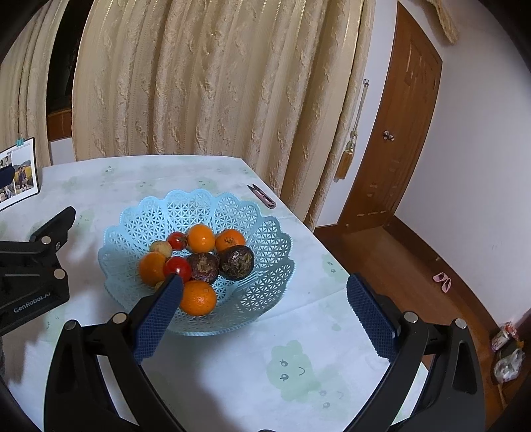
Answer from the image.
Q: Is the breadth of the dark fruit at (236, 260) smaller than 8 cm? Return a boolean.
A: true
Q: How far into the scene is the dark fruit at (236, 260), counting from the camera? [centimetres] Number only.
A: 22.1
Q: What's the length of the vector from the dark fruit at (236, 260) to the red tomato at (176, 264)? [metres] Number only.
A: 0.067
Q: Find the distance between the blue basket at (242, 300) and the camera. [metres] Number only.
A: 0.202
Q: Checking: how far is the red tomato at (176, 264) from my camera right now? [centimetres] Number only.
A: 18.6
